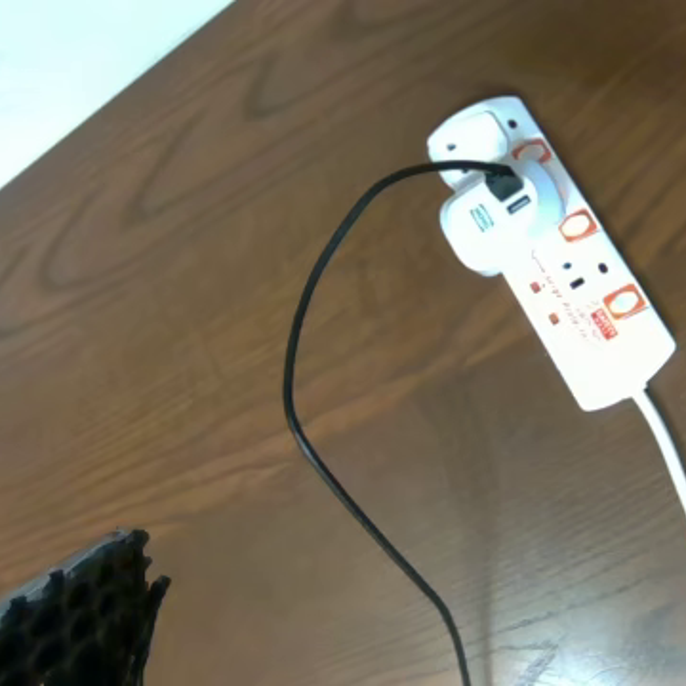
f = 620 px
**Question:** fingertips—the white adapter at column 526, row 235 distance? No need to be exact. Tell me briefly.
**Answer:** About 11in.

